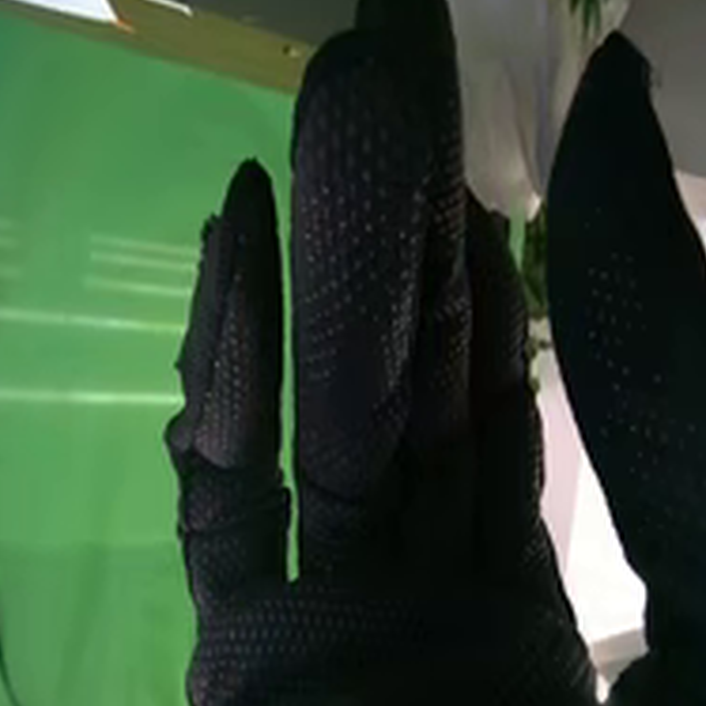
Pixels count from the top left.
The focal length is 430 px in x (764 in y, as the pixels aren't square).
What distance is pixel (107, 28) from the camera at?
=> approximately 267mm
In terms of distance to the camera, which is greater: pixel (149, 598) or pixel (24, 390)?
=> pixel (149, 598)
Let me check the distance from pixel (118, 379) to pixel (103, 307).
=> approximately 110mm
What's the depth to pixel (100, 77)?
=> approximately 1023mm
